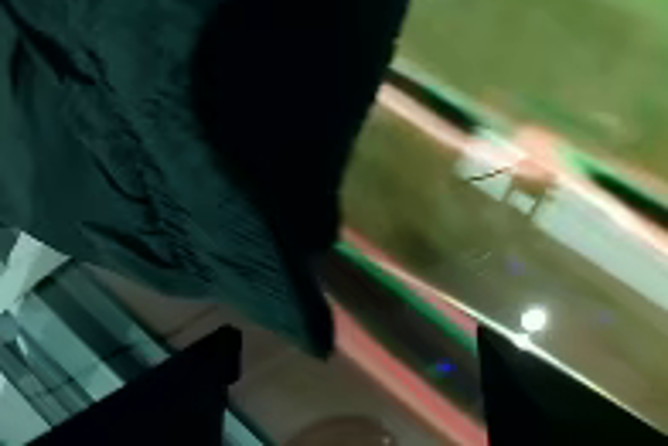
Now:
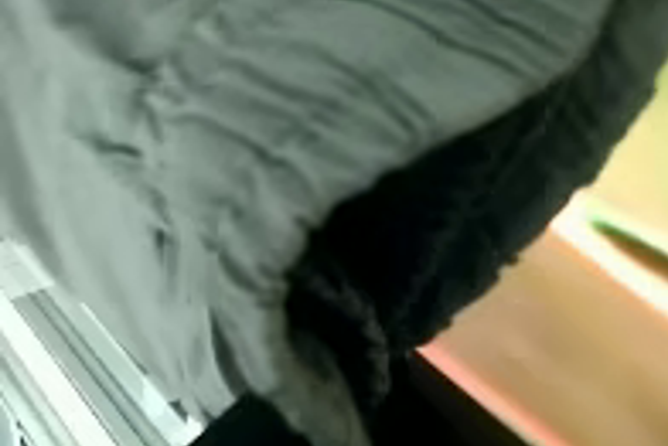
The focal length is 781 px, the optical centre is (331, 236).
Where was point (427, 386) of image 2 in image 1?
on the gripper
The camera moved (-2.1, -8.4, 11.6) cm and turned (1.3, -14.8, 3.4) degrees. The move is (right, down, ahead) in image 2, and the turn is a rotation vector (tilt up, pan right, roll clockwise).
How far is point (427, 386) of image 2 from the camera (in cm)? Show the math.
Match in image 1: it moves with the camera, so can't triangulate
Depth by eye: about 13.2 cm
